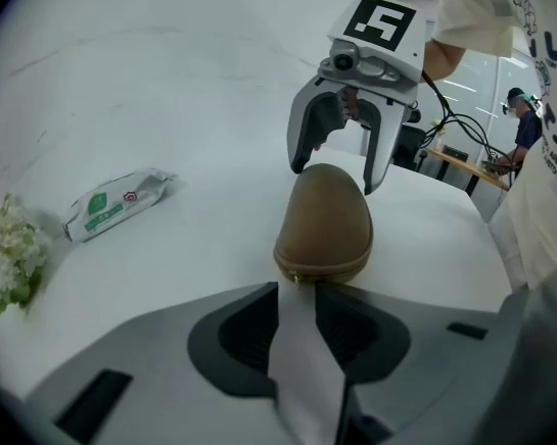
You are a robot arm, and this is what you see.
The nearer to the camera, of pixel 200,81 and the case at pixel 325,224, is the case at pixel 325,224.
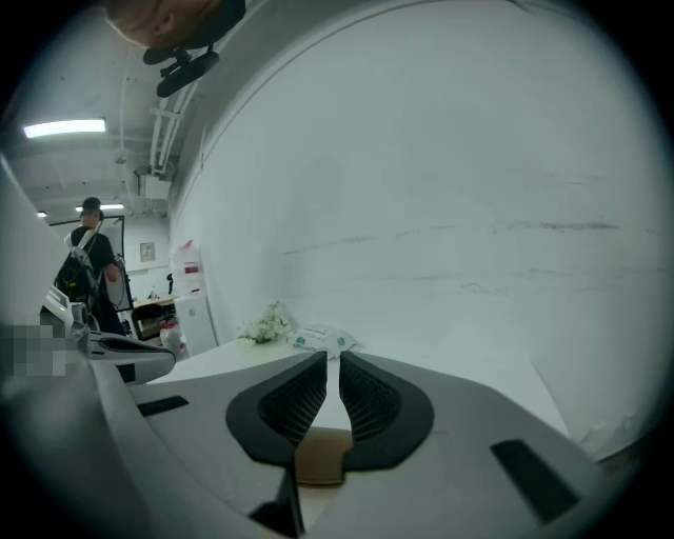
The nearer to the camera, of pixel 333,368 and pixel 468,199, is pixel 468,199.
